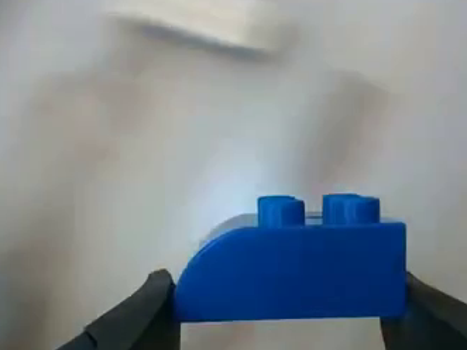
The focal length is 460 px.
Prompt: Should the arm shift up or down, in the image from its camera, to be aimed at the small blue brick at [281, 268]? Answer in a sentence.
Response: For the fingers to point right at the small blue brick at [281, 268], the wrist-cam view says move up.

